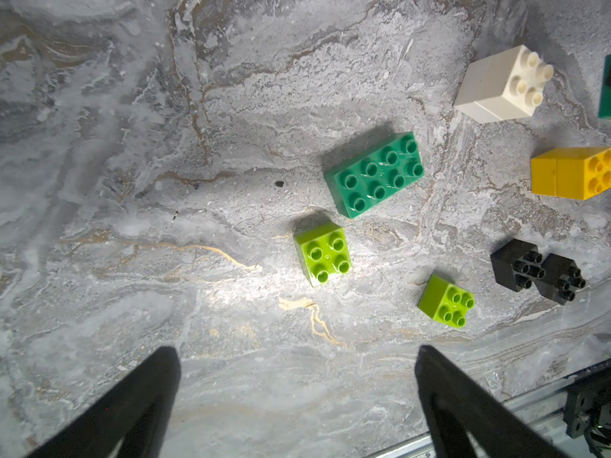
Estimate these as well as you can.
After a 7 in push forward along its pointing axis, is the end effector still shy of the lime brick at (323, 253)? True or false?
false
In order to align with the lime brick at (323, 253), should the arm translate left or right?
right
